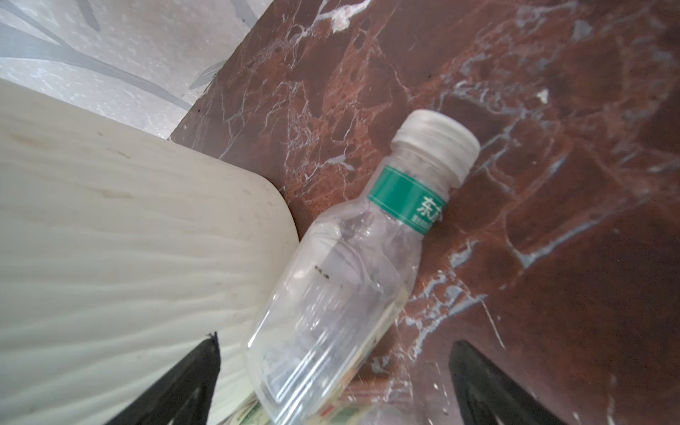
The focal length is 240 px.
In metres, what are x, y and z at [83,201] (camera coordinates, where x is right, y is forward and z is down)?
(-0.105, 0.101, -0.005)

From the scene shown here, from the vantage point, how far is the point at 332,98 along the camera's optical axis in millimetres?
202

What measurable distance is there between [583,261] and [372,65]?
0.17 meters

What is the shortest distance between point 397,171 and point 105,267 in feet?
0.44

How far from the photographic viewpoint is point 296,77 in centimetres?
23.6

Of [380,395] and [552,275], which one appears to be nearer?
[552,275]

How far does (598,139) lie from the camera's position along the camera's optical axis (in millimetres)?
103

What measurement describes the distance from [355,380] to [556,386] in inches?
4.17

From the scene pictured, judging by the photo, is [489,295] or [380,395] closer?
[489,295]

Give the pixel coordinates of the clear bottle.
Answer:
(331, 287)

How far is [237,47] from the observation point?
318 millimetres

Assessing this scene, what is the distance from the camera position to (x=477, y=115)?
0.436 ft

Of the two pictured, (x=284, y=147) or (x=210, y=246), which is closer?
(x=210, y=246)

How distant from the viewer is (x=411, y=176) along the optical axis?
4.44 inches

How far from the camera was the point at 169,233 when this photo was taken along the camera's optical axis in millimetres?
124

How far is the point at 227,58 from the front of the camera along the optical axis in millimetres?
360

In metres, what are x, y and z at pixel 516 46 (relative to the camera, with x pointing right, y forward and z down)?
(0.097, 0.125, -0.082)

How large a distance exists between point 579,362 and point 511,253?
0.05m
